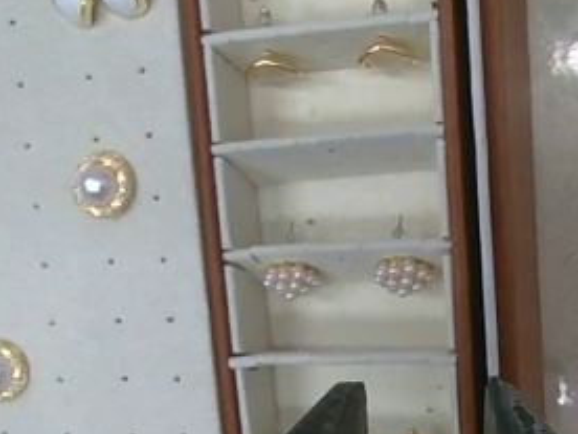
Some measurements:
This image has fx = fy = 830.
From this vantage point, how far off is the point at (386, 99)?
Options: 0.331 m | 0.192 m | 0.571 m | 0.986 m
0.192 m
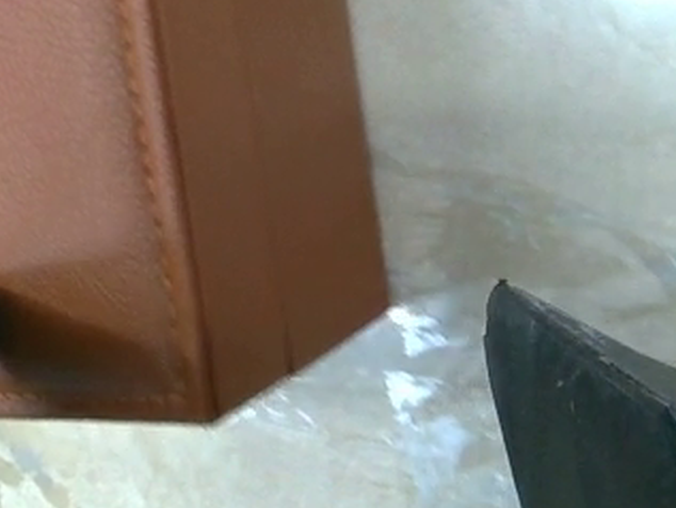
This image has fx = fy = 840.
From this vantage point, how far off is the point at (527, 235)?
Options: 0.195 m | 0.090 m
0.195 m
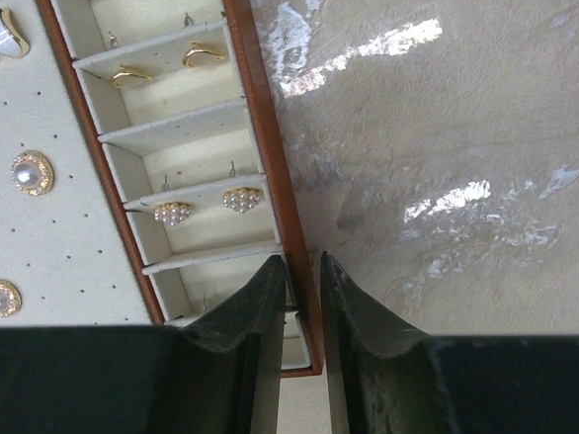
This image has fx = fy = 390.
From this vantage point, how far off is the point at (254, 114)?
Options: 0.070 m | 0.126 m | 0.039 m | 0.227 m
0.126 m
